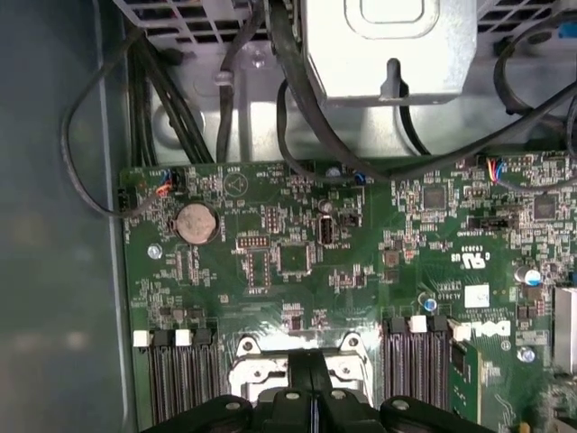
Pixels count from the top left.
Query: How far from the camera would you say the round coin battery at (196, 223) is?
A) 0.042 metres B) 0.180 metres C) 0.087 metres D) 0.373 metres
Result: B)
Query: Depth of the point at (466, 105) from the viewer?
A) 0.379 metres B) 0.051 metres C) 0.194 metres D) 0.100 metres
Result: C)
Query: Is the point at (174, 97) more distant from the camera than 0.4 metres?
A) Yes B) No
Result: B)
Query: Depth estimate for the point at (344, 182), please.
A) 0.092 metres B) 0.184 metres
Result: B)
